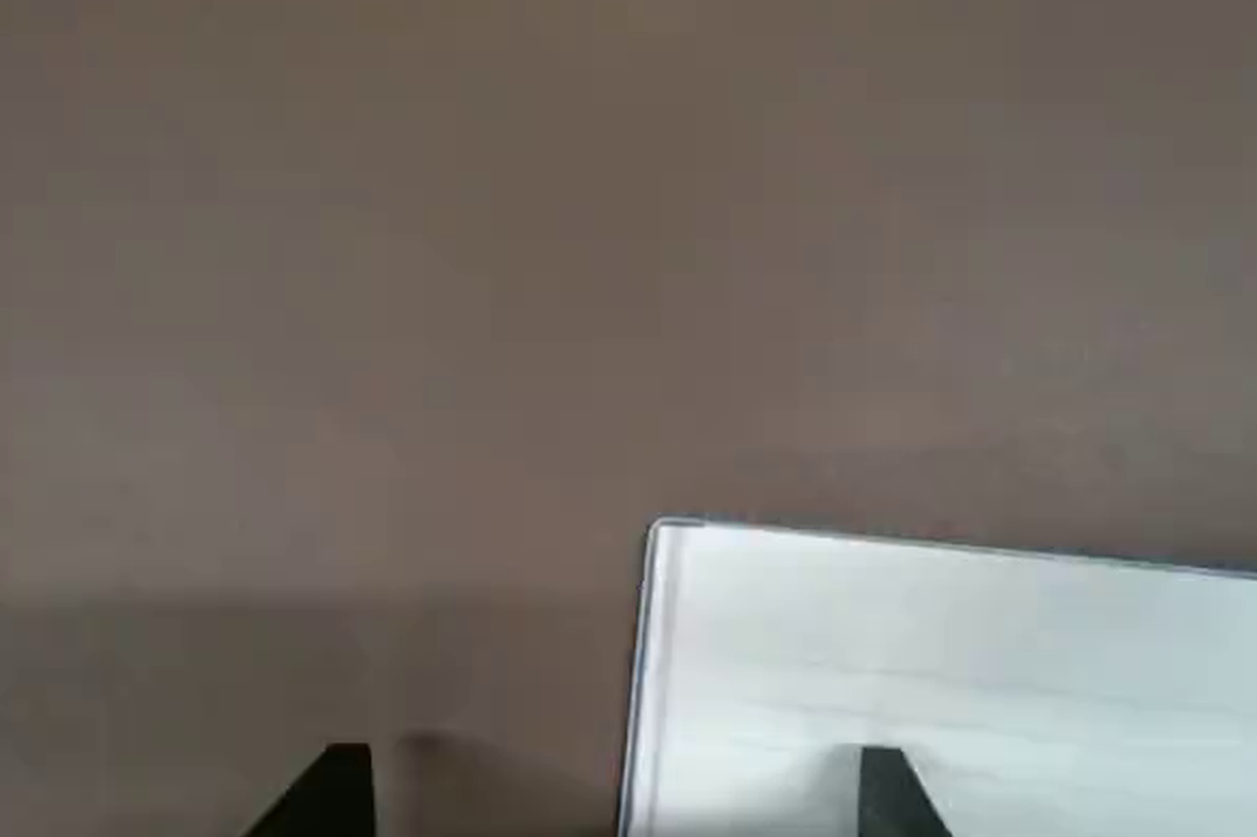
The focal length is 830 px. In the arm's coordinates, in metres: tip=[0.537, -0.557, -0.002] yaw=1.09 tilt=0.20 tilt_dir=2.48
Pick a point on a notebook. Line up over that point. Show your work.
Notebook: at (1127, 724)
Where the gripper would land: (621, 756)
Offset right in the image ~ 0.092 m
Offset up in the image ~ 0.007 m
Image right, in the arm's axes = (cos(yaw), sin(yaw)) = (cos(1.09), sin(1.09)) = (0.462, 0.887)
Image up, in the arm's axes = (-sin(yaw), cos(yaw)) = (-0.887, 0.462)
Move = offset right * image right + offset up * image up = 0.092 * (0.462, 0.887) + 0.007 * (-0.887, 0.462) = (0.036, 0.085) m
Target = tip + move = (0.537, -0.557) + (0.036, 0.085) = (0.573, -0.472) m
Length of the move = sqrt(0.036**2 + 0.085**2) = 0.092 m
Lined up to begin with (within 0.02 m)? 0.092 >= 0.02, so no
